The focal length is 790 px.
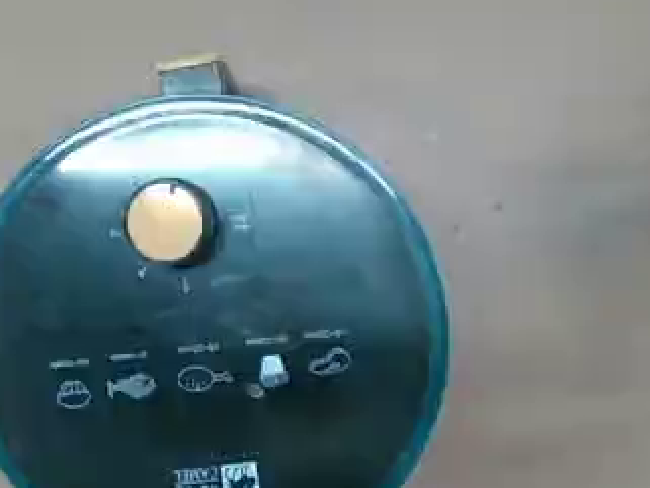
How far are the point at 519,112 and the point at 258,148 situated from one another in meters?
0.316

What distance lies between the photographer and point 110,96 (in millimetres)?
595

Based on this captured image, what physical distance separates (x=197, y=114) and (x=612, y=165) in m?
0.369

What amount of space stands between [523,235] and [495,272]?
0.111 feet

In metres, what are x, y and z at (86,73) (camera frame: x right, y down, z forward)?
(-0.178, -0.125, 0.595)

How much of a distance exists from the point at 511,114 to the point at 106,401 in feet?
1.255

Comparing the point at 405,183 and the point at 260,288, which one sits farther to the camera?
the point at 405,183

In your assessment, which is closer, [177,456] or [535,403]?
[177,456]

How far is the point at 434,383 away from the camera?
0.328 metres

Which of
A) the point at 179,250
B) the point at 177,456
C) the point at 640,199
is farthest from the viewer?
the point at 640,199

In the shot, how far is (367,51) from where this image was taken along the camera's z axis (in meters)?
0.590

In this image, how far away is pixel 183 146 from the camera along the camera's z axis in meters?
0.327

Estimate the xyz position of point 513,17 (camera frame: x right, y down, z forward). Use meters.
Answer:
(0.136, -0.163, 0.588)

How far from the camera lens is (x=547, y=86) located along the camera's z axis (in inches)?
23.13

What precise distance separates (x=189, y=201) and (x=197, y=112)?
4.3 cm

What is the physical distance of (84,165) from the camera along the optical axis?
328 mm

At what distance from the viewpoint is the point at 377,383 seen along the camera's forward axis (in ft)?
1.072

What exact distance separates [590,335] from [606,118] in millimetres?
160

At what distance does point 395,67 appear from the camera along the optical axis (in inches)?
23.23

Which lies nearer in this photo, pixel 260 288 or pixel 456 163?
pixel 260 288

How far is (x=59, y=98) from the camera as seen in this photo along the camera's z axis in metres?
0.596

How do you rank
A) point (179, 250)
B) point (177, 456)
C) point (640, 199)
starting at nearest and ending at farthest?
point (179, 250), point (177, 456), point (640, 199)

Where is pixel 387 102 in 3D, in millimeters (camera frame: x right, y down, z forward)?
(46, -103, 590)
